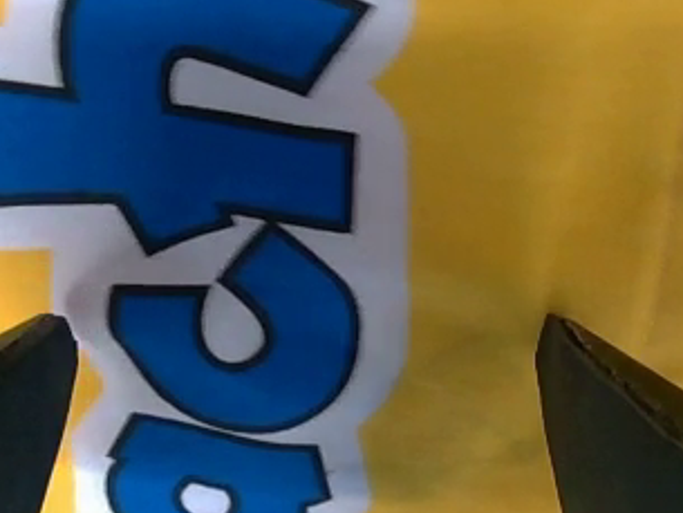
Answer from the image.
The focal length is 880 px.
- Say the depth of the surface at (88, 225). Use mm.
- 149 millimeters.
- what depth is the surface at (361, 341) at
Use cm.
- 16 centimeters.
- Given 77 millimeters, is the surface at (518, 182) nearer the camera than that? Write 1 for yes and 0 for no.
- 0
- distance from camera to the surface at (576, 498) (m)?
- 0.13 meters.
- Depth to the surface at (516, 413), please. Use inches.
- 6 inches.
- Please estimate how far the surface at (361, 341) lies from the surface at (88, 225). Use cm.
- 5 centimeters.
